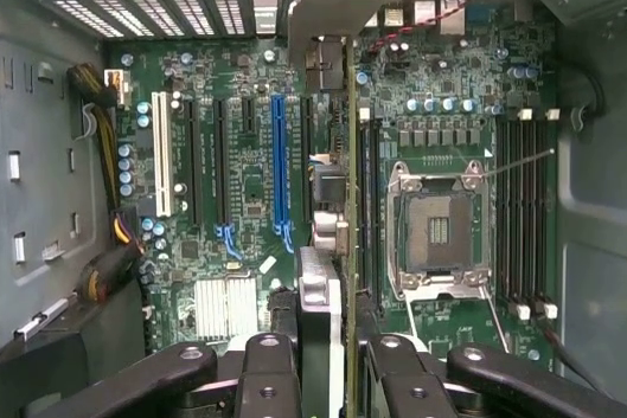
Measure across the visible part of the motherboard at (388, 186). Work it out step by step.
Physical span ≈ 31.7 cm
Edge pixels: (121, 189), (553, 185)
Apparent span = √((553 − 121)² + (189 − 185)²) = 432 px
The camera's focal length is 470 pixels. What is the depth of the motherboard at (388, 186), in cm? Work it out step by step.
Distance = focal length × physical span ÷ apparent span = 470 × 31.7 ÷ 432 = 34.5 cm
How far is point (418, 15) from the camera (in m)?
0.309
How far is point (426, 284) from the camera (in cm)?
33.9
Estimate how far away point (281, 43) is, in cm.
33.4
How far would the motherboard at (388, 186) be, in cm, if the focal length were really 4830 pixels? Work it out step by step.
Distance = focal length × physical span ÷ apparent span = 4830 × 31.7 ÷ 432 = 354.4 cm
